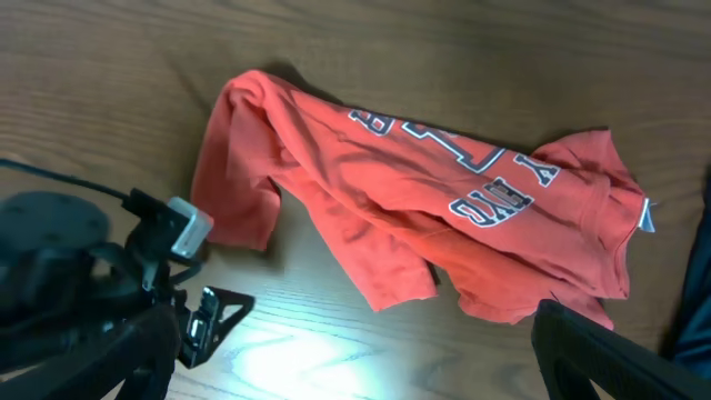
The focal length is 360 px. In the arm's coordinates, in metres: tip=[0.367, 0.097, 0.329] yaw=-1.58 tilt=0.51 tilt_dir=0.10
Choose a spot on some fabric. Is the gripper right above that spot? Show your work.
Fabric: at (416, 195)
Going straight down, the gripper lands at: (370, 251)
Error right in the image ≈ 0.048 m
Error up in the image ≈ 0.060 m
Image right, in the arm's axes = (cos(yaw), sin(yaw)) = (cos(-1.58), sin(-1.58)) = (-0.009, -1.000)
Image up, in the arm's axes = (-sin(yaw), cos(yaw)) = (1.000, -0.009)
Move = error right × image right + error up × image up = 0.048 × (-0.009, -1.000) + 0.060 × (1.000, -0.009) = (0.060, -0.049) m
New position = tip + move = (0.367, 0.097) + (0.060, -0.049) = (0.427, 0.048) m
Distance to move = √(0.060² + (-0.049)²) = 0.077 m
Lined up (within 0.02 m)? 0.077 ≥ 0.02, so no
